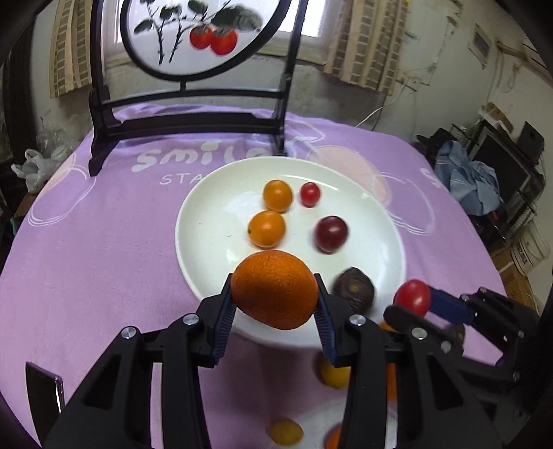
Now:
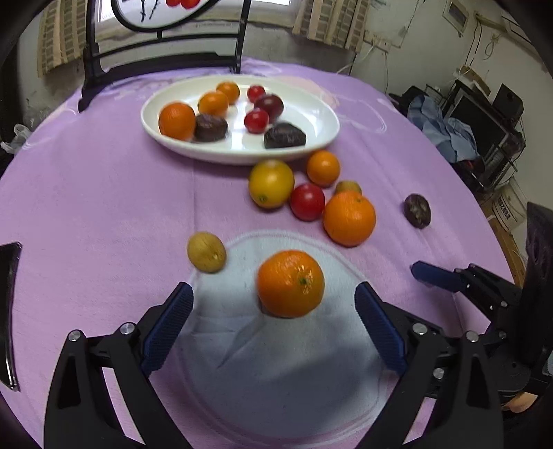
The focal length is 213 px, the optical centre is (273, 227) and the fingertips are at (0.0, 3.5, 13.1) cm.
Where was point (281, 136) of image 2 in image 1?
[352, 297]
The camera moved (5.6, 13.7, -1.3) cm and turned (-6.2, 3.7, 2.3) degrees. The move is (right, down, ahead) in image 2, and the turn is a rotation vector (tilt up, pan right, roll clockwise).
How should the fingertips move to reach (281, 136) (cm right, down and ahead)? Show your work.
In image 1: (352, 297)
Lens distortion: too large to triangulate
Estimated depth ≈ 20.3 cm
Right of the camera ≈ 0.8 cm
Down from the camera ≈ -9.3 cm
From the fingertips = (right, down, depth) - fingertips = (0.8, -9.3, 20.3) - (0.0, 3.5, 13.1) = (0.8, -12.8, 7.2) cm
If I closed now, would that point be between the fingertips? no
